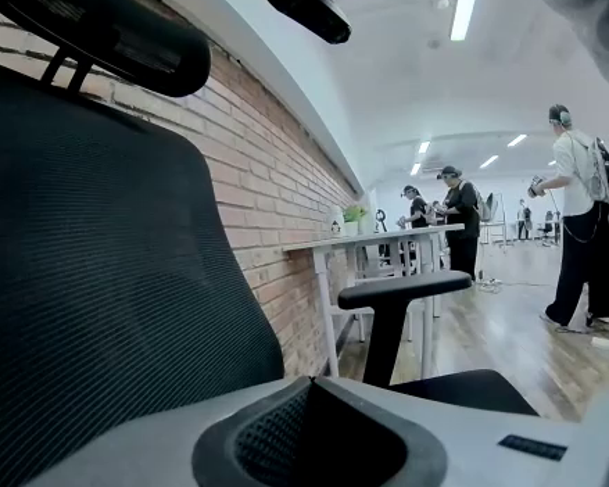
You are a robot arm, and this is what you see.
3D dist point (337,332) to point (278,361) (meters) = 1.19
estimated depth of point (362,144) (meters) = 3.41
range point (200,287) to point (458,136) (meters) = 4.39
